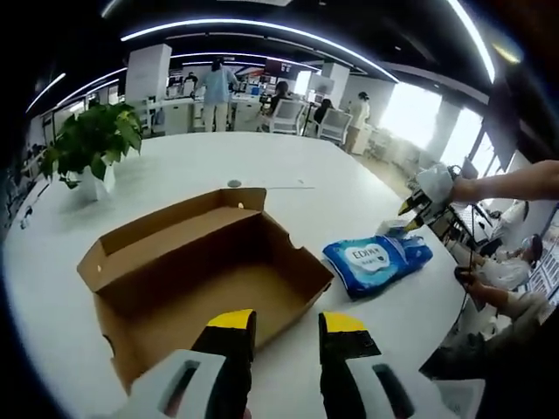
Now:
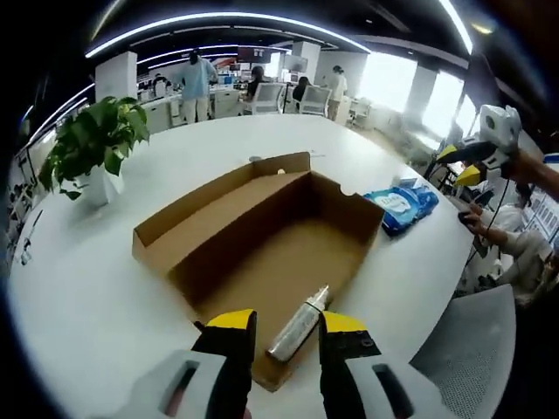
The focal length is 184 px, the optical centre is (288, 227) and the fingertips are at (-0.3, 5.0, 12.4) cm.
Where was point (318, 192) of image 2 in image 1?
[269, 237]
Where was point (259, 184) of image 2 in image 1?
[214, 216]
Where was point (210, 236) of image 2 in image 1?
[142, 264]
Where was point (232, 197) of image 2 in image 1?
[189, 224]
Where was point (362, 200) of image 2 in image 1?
[308, 256]
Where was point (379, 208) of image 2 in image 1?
[327, 267]
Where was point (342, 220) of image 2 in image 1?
[290, 273]
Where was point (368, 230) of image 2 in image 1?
[313, 290]
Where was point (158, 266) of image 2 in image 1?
[92, 284]
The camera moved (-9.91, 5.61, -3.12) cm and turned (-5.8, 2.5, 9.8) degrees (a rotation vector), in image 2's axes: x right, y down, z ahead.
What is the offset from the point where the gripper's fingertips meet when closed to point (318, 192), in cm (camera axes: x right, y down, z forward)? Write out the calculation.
In image 1: (269, 237)
Lens distortion: small
With the camera's turn undone = (269, 237) rotated by (5.8, -2.5, -9.8) degrees = (261, 222)
Parallax in x = 261 - 318 = -57 px
Pixels from centre = 261 - 288 = -27 px
Depth = (focal length × move right - pixels from centre × move ahead) / parallax = (184 × (-9.91) - (-27) × (-3.12)) / (-57) = (-1823.44 - 84.24) / (-57) = -1907.68 / (-57) = 33.5 cm
Right of the camera ≈ 5.6 cm
Down from the camera ≈ -6.5 cm
Offset = (right, down, depth) - fingertips = (5.6, -6.5, 33.5) - (-0.3, 5.0, 12.4) = (5.9, -11.5, 21.1) cm
Is that point where the fingertips would close? no
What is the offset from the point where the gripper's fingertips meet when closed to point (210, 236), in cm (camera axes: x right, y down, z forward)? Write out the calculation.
In image 1: (142, 264)
Lens distortion: too large to triangulate
Depth by eye ≈ 19.8 cm
Right of the camera ≈ -9.0 cm
Down from the camera ≈ 1.1 cm
Offset = (right, down, depth) - fingertips = (-9.0, 1.1, 19.8) - (-0.3, 5.0, 12.4) = (-8.7, -3.9, 7.4) cm
Is that point where the fingertips would close? no
